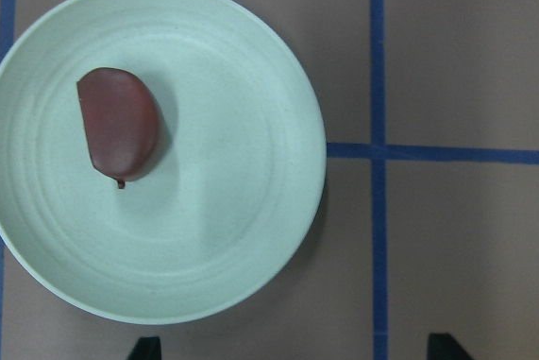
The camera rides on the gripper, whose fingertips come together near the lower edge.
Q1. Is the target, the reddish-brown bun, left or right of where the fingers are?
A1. Left.

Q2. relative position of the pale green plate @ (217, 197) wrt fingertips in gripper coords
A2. Left: 38 millimetres, up: 40 millimetres and forward: 120 millimetres.

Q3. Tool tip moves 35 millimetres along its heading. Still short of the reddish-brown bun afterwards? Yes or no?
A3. Yes.

